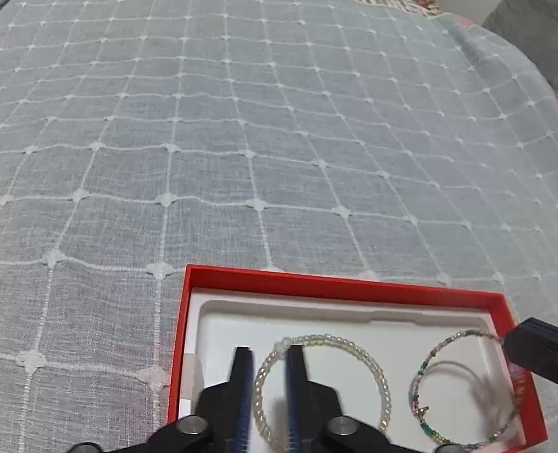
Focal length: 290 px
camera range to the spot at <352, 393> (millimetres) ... 138
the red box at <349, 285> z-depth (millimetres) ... 155
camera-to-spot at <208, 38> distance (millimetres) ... 539
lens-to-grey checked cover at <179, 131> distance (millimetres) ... 329
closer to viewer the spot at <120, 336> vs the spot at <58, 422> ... spot at <58, 422>
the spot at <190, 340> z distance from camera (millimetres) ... 132
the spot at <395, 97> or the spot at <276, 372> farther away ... spot at <395, 97>
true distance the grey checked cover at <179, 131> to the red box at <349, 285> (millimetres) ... 251
